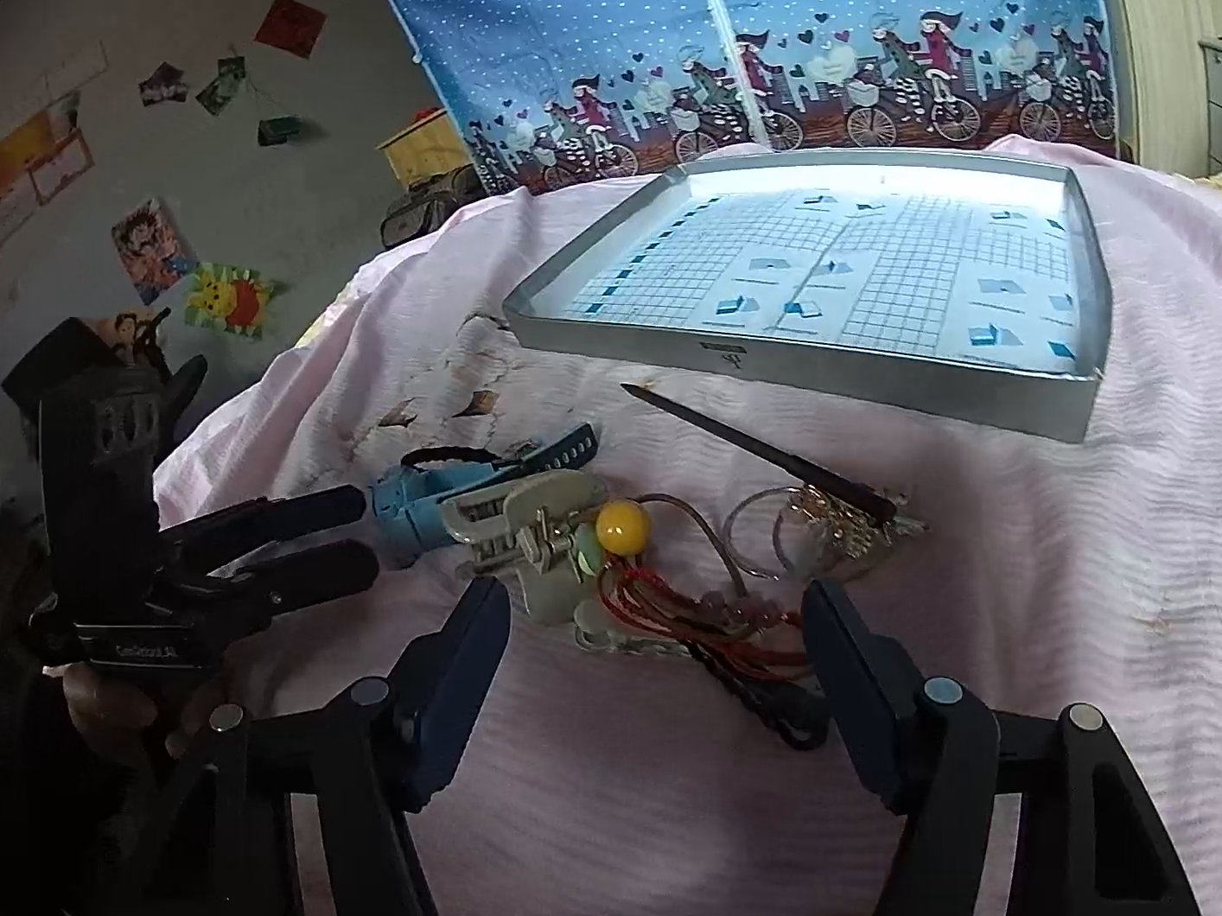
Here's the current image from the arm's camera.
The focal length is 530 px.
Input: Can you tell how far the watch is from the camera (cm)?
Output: about 20.3cm
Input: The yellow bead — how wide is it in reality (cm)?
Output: about 1.7cm
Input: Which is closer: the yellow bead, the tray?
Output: the yellow bead
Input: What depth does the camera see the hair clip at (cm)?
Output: about 16.6cm
